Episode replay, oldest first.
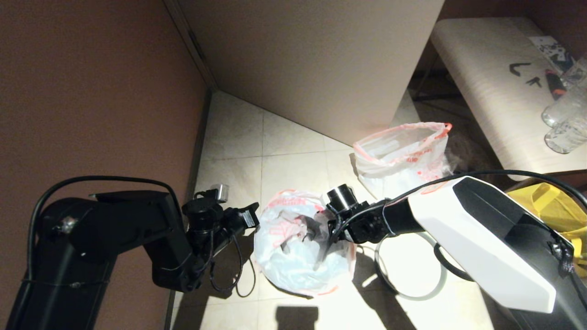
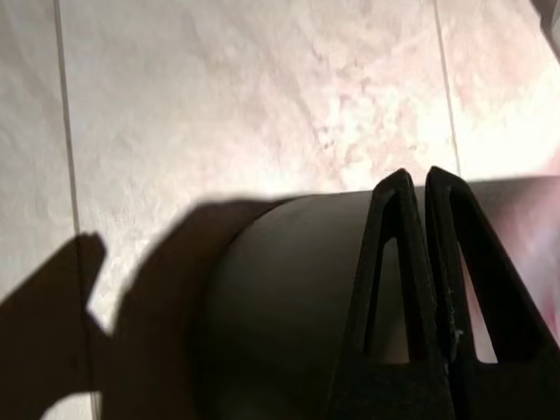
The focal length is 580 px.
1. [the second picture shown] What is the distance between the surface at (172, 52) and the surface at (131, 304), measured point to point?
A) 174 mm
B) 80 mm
A) 174 mm
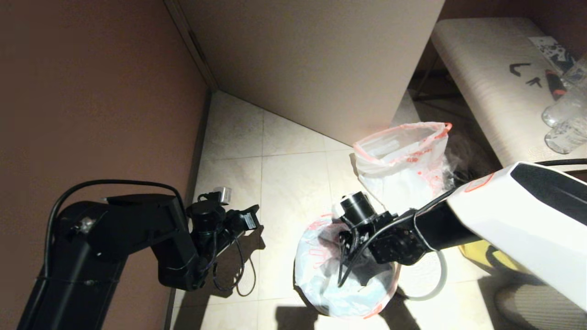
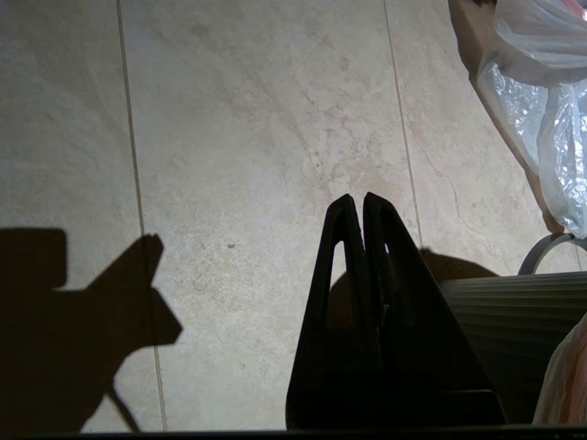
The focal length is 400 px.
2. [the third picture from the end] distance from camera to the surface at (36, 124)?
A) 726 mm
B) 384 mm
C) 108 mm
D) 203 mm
B) 384 mm
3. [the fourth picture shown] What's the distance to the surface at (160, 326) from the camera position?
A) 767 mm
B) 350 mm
B) 350 mm
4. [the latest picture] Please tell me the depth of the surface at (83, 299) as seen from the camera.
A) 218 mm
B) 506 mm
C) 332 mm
C) 332 mm
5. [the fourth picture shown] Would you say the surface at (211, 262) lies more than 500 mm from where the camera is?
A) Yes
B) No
B) No
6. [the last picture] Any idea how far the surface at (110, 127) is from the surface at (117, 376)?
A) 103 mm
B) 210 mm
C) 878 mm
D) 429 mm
B) 210 mm
